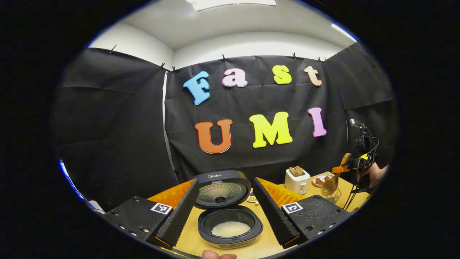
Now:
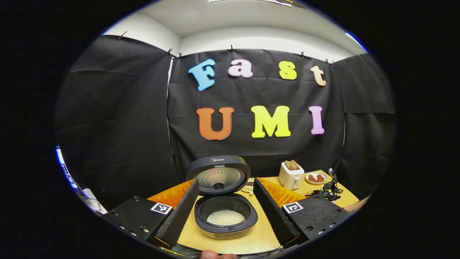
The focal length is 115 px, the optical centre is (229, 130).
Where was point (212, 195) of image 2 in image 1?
[214, 209]
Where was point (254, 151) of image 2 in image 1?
[257, 161]
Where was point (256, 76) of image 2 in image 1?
[250, 85]
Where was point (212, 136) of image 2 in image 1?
[213, 150]
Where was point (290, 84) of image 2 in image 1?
[286, 88]
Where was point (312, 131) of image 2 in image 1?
[314, 134]
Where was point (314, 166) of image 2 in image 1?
[320, 168]
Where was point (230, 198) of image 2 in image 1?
[234, 210]
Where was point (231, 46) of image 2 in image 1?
[223, 56]
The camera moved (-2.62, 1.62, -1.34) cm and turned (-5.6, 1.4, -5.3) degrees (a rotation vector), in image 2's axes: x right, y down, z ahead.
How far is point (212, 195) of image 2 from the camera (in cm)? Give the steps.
Match in image 1: (214, 209)
Lens distortion: too large to triangulate
Depth by eye: about 42.6 cm
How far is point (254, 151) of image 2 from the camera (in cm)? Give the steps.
Match in image 1: (257, 161)
Lens distortion: too large to triangulate
Depth by eye: about 94.9 cm
